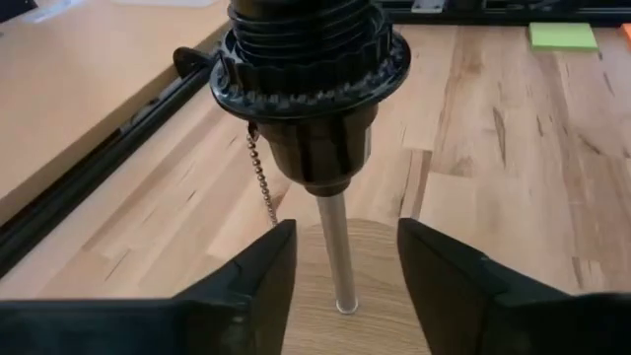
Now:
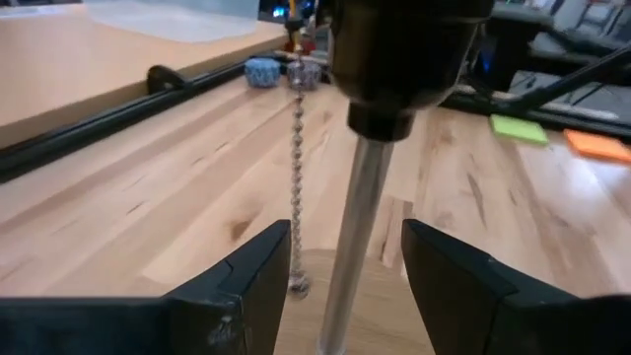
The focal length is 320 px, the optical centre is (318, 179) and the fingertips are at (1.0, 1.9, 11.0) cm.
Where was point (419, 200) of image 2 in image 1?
[438, 148]
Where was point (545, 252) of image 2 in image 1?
[566, 187]
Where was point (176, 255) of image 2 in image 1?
[229, 235]
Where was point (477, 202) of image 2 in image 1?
[500, 140]
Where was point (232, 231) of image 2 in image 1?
[270, 205]
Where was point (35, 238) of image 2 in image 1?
[129, 231]
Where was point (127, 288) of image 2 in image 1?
[199, 266]
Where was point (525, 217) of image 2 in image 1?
[551, 149]
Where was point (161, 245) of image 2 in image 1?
[216, 227]
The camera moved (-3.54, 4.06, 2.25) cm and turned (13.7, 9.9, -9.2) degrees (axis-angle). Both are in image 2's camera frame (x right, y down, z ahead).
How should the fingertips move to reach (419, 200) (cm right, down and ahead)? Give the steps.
In image 1: (438, 148)
Lens distortion: small
Corrected for the turn = (438, 148) rotated by (-13.7, -9.9, 9.2) degrees = (376, 239)
Disparity in x = 376 − 419 = -43 px
Pixels from centre = 376 − 318 = 58 px
Depth = (focal length × move right − pixels from centre × move ahead) ÷ disparity = (320 × (-3.54) − 58 × 2.25) ÷ (-43) = (-1132.8 − 130.5) ÷ (-43) = -1263.3 ÷ (-43) = 29.4 cm
Right of the camera = (x − centre x) × depth ÷ focal length = (419 − 318) × 29.4 ÷ 320 = 9.3 cm
Down from the camera = (y − centre y) × depth ÷ focal length = (200 − 179) × 29.4 ÷ 320 = 1.9 cm
Offset = (right, down, depth) − fingertips = (9.3, 1.9, 29.4) − (1.0, 1.9, 11.0) = (8.3, 0.0, 18.4) cm
Would the fingertips close on that exact spot? no
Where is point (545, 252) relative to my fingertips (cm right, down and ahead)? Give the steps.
In image 1: (566, 187)
Lens distortion: small
Corrected for the turn = (566, 187) rotated by (-13.7, -9.9, 9.2) degrees = (486, 294)
Disparity in x = 486 − 545 = -59 px
Pixels from centre = 486 − 318 = 168 px
Depth = (focal length × move right − pixels from centre × move ahead) ÷ disparity = (320 × (-3.54) − 168 × 2.25) ÷ (-59) = (-1132.8 − 378) ÷ (-59) = -1510.8 ÷ (-59) = 25.6 cm
Right of the camera ≈ 18.5 cm
Down from the camera ≈ 6.0 cm
Offset = (right, down, depth) − fingertips = (18.5, 6.0, 25.6) − (1.0, 1.9, 11.0) = (17.5, 4.1, 14.6) cm
Would the fingertips close on that exact spot? no
